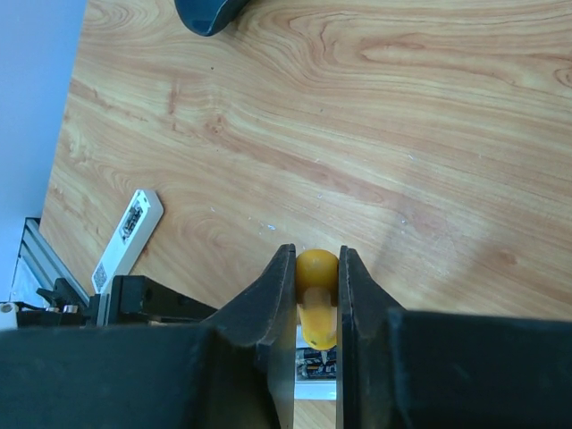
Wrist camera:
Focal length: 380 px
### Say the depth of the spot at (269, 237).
0.315 m

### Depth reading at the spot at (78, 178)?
0.592 m

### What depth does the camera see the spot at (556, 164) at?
0.182 m

